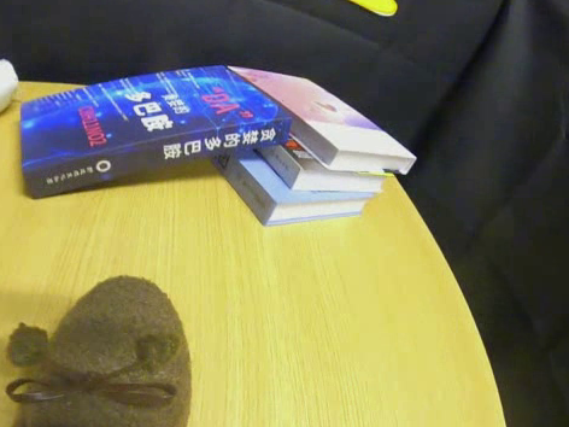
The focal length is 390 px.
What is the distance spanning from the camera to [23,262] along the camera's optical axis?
0.26m

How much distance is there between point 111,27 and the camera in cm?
56.8

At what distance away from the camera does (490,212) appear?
824mm

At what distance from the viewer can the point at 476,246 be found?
2.774 ft

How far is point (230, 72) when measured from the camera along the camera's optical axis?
501 mm

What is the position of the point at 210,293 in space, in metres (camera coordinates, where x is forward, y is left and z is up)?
(0.308, 0.059, -0.074)

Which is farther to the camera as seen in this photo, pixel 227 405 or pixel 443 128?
pixel 443 128

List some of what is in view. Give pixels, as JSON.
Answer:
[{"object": "brown fuzzy shoe", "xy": [106, 382]}]

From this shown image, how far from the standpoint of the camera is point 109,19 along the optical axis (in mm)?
557

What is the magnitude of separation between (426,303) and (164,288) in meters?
0.29

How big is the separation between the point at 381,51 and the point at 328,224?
20.81 inches

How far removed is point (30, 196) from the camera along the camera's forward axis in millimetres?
317

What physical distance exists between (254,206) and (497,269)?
0.65 metres

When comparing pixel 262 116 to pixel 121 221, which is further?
pixel 262 116

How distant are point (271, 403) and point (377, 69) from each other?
30.20 inches

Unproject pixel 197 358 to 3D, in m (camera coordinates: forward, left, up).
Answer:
(0.253, 0.058, -0.115)

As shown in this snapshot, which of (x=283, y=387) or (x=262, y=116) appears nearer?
(x=283, y=387)

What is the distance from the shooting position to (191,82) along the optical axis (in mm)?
457
